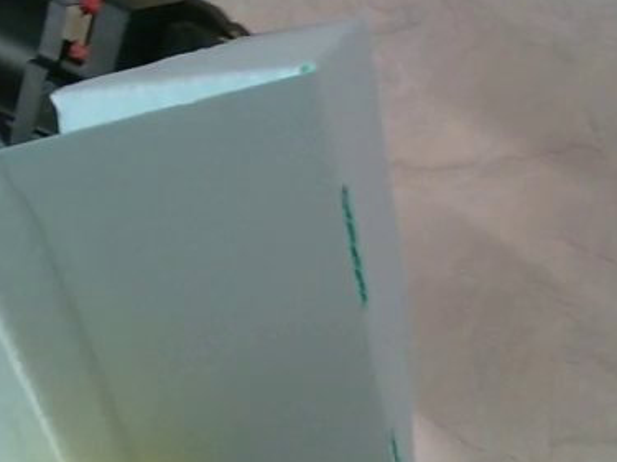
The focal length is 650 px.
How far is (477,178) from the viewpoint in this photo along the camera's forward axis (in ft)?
1.295

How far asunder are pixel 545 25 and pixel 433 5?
106 mm

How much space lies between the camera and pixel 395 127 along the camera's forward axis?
1.515 feet

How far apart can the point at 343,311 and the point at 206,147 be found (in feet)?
0.111

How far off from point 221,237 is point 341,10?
520 mm

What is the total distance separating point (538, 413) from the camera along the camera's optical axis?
0.990 feet

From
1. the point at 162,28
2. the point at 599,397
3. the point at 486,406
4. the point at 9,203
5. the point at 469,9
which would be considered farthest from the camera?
the point at 469,9

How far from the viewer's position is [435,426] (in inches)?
13.05

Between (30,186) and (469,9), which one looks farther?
(469,9)

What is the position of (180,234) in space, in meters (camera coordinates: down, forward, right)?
(0.001, 0.089, -0.017)

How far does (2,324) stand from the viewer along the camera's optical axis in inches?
3.33

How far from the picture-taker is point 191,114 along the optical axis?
0.086 m

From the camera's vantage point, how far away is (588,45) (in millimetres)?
393

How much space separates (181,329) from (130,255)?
0.013 m

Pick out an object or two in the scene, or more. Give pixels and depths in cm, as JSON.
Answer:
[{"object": "upright panel", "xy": [199, 337], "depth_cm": 9.5}]

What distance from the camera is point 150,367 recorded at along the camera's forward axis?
0.093m

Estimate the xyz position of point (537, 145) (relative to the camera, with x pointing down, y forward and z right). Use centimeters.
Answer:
(-5.2, 38.0, 13.8)

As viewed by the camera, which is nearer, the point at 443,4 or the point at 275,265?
the point at 275,265
